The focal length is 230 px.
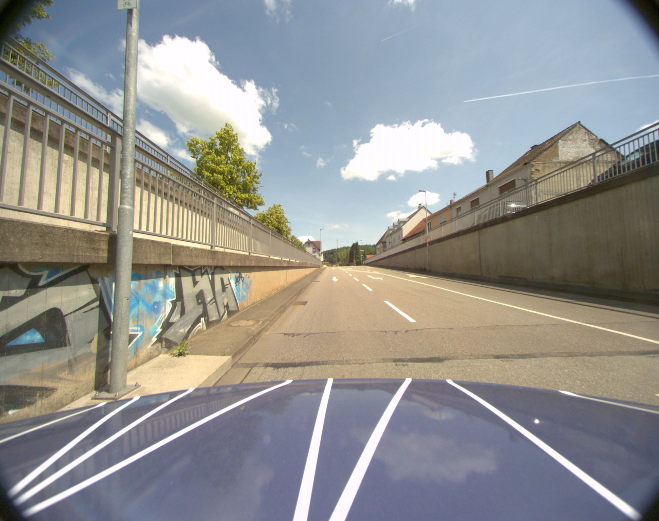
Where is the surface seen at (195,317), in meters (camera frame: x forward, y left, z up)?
(4.48, 2.62, -1.06)

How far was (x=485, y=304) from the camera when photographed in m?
7.62

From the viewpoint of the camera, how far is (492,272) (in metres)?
14.4

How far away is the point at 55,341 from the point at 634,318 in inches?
411

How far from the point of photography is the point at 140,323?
320 centimetres

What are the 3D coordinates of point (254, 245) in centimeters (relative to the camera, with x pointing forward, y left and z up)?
(813, 267, 62)

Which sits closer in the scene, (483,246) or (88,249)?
(88,249)

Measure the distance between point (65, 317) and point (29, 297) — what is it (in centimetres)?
36

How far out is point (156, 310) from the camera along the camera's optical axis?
3.51m

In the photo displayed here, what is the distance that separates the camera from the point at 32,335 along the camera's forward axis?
6.78ft

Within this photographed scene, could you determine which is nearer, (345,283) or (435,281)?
(435,281)

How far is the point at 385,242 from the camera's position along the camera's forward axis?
70394 millimetres

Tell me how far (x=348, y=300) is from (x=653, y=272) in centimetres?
965

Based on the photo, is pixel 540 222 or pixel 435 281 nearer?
pixel 540 222

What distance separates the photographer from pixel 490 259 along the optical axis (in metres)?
14.6

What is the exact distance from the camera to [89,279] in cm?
243

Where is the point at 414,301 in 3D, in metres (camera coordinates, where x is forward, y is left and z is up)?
(8.78, -3.17, -1.46)

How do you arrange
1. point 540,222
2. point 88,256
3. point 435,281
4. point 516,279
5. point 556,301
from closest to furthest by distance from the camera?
point 88,256 < point 556,301 < point 540,222 < point 516,279 < point 435,281

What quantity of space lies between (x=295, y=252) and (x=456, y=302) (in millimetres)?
11596

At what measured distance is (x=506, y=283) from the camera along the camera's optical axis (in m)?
12.1

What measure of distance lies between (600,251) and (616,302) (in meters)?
2.41

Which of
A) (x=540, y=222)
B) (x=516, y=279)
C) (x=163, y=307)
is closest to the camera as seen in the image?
(x=163, y=307)

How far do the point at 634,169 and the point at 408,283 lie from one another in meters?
9.80
